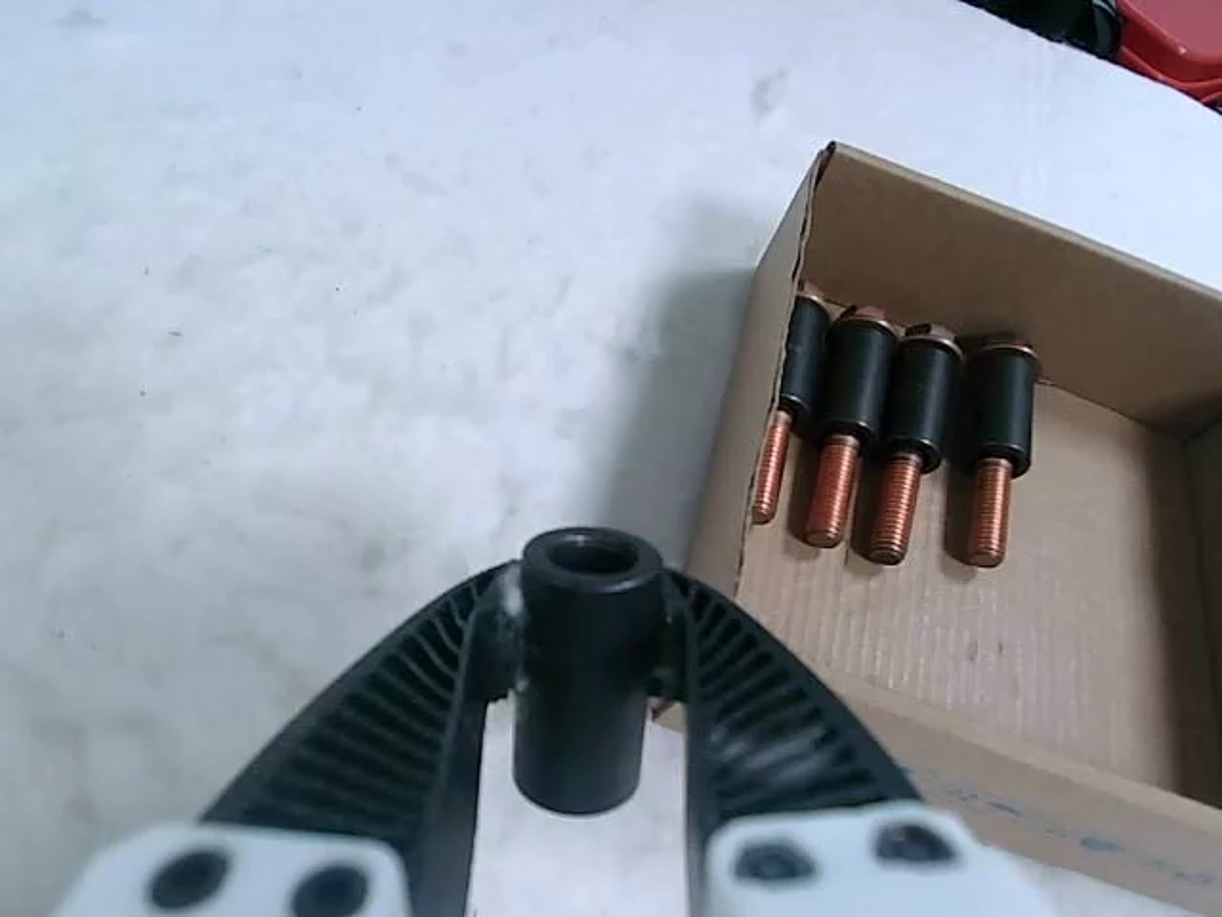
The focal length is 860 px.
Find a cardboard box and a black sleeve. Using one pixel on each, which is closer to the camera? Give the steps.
Cardboard box: at (993, 249), depth ≈ 23.4 cm
Black sleeve: at (587, 671), depth ≈ 12.3 cm
Depths: 12.3 < 23.4
Answer: black sleeve
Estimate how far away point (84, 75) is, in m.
0.250
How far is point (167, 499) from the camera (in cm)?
20.1
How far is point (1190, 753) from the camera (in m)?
0.227
